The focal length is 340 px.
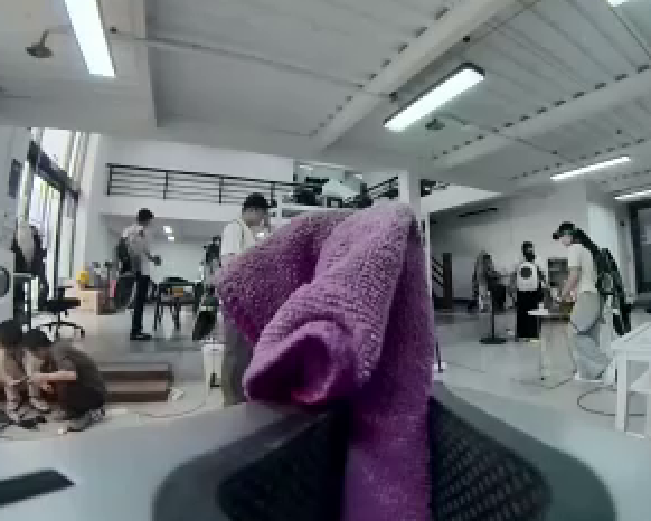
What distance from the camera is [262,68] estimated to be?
2739 millimetres

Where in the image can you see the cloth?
(336, 309)

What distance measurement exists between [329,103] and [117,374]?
3488mm

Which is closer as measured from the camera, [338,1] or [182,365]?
[338,1]

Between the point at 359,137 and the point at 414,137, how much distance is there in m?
0.746

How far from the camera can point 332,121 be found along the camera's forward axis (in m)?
3.733

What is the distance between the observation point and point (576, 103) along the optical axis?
2655 mm

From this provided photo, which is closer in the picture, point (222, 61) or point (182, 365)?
point (222, 61)

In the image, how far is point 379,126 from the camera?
3.841 meters

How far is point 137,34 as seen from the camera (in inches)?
79.34

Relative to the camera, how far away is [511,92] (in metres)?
2.768

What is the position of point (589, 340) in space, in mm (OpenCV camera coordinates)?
(2417, 838, 2541)

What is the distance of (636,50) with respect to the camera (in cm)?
170.2

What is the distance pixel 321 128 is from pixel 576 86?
2942 millimetres

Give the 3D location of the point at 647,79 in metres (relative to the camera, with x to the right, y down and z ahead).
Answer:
(2.881, -1.619, 1.907)

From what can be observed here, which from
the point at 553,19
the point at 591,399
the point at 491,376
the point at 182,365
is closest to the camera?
the point at 553,19

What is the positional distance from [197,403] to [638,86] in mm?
5062

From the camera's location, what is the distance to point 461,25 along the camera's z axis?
1.752 m
